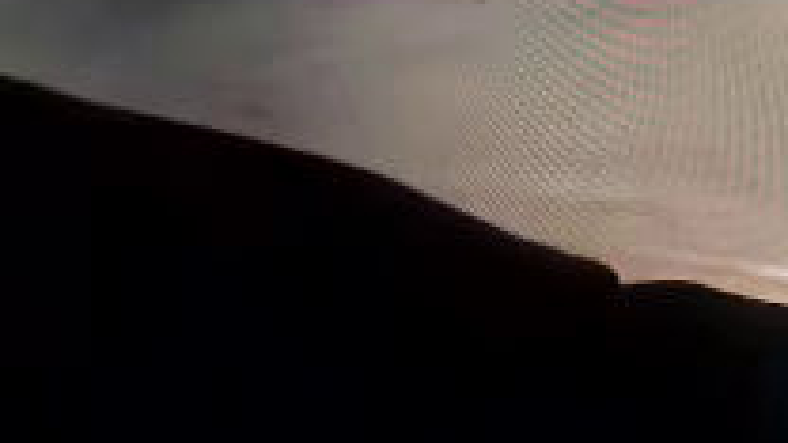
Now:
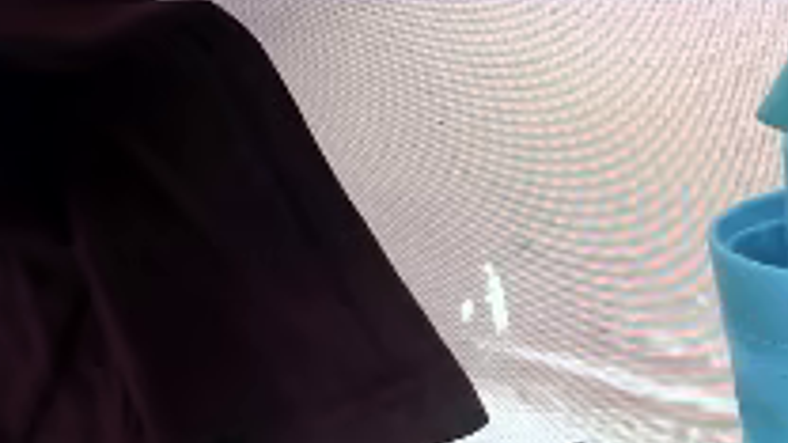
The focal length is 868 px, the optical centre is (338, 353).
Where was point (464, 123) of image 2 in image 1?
out of view
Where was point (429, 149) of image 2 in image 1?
out of view
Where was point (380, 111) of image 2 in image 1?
out of view
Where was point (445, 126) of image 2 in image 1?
out of view
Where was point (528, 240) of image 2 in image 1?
out of view
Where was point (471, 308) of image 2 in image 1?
out of view
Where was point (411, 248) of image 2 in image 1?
out of view
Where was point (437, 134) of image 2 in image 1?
out of view
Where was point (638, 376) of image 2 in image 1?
out of view
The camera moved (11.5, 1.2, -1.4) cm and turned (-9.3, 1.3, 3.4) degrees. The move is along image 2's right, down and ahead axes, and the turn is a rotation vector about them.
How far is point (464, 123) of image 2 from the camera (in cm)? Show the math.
Match in image 1: out of view, so can't triangulate
Depth ≈ 19.9 cm
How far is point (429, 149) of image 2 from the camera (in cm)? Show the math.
Match in image 1: out of view, so can't triangulate
Depth ≈ 20.5 cm
